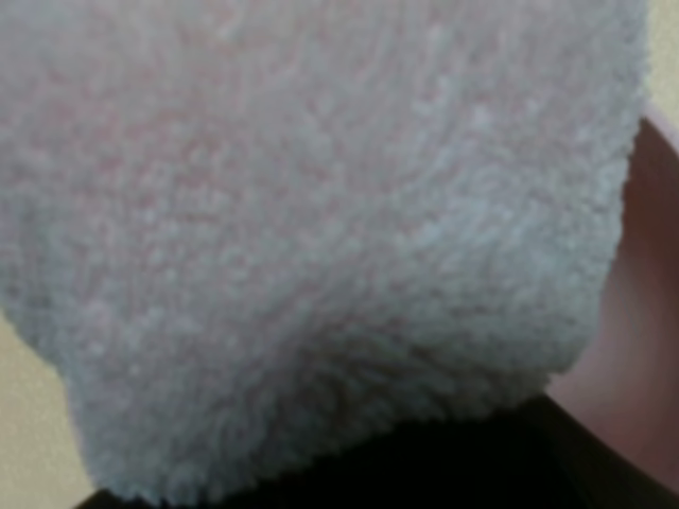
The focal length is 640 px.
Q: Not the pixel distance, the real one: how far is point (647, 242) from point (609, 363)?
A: Approximately 3.6 cm
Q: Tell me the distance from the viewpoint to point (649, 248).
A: Approximately 16.3 cm
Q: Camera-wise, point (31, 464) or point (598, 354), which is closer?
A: Point (598, 354)
